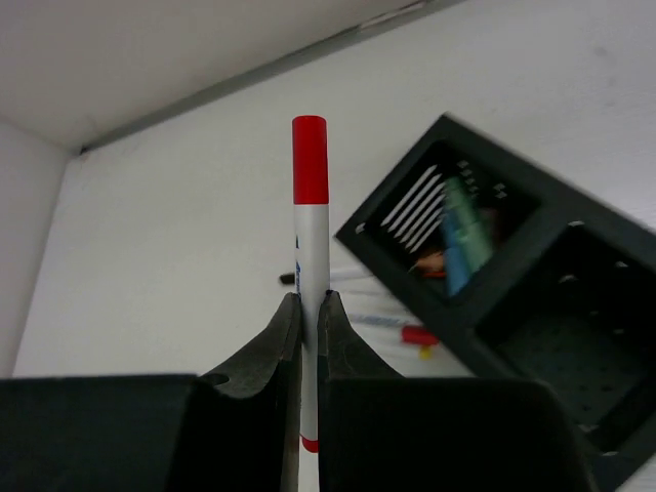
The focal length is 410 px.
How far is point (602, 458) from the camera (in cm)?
17.0
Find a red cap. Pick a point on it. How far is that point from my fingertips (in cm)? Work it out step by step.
Where the fingertips would meet: at (315, 301), depth ≈ 14.9 cm
Red cap: at (309, 128), depth ≈ 13.2 cm
Forward = object depth − fingertip depth = 13.2 − 14.9 = -1.7 cm
Right of the fingertips ≈ -0.2 cm
Down from the fingertips ≈ -5.8 cm
Distance = √(forward² + right² + down²) = √((-1.7)² + (-0.2)² + (-5.8)²) = 6.0 cm
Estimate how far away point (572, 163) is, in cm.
33.2
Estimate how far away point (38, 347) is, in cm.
62.5
